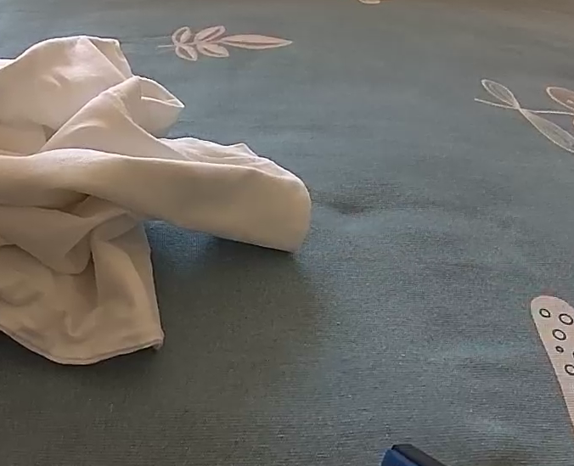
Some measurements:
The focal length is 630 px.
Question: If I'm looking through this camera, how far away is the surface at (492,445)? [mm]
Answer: 279 millimeters

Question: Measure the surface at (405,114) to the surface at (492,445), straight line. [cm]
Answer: 30.8 centimeters

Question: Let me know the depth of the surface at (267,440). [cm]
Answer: 26.8 centimeters

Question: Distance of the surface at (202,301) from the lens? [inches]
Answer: 12.9 inches

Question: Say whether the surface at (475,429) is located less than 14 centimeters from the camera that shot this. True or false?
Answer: false

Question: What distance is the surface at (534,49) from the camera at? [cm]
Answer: 69.3 centimeters

